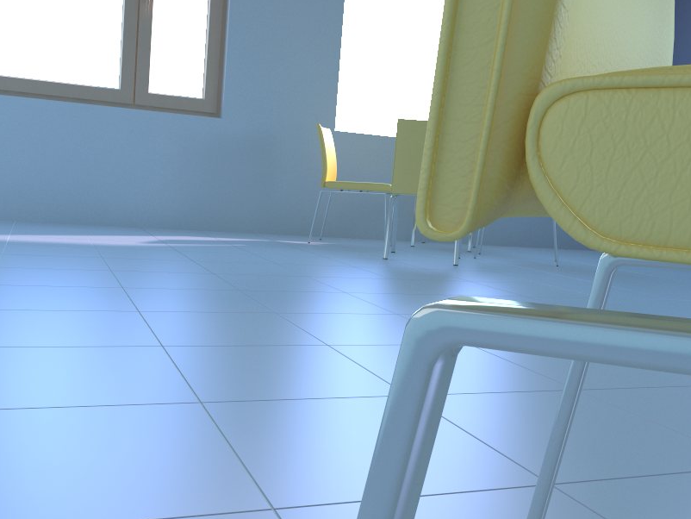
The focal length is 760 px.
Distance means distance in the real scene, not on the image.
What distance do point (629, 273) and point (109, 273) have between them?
9.16 ft

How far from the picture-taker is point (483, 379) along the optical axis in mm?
1447

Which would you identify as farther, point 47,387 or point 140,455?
point 47,387

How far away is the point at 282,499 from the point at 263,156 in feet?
13.8

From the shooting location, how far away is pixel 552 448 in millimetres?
513

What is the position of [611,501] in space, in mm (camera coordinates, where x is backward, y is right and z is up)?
(-896, 311, -283)

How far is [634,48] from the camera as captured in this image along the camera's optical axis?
15.4 inches

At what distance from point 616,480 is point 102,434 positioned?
658 millimetres

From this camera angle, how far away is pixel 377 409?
1199 mm

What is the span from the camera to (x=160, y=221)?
15.5 feet

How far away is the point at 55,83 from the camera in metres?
4.46

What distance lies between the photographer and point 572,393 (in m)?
0.50

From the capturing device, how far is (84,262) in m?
2.76

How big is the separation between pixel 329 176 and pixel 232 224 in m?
0.74

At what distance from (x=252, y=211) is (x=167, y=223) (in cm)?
54

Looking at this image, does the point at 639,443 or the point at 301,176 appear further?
the point at 301,176

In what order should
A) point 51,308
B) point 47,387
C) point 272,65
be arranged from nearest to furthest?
1. point 47,387
2. point 51,308
3. point 272,65

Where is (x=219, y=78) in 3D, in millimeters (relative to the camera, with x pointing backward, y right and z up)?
(-4832, -799, 1148)

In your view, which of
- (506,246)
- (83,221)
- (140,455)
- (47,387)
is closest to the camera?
(140,455)

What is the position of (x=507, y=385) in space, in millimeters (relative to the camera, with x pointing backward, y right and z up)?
(-1415, 300, -233)

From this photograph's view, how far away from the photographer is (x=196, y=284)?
2.41m

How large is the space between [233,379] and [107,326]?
0.49 m
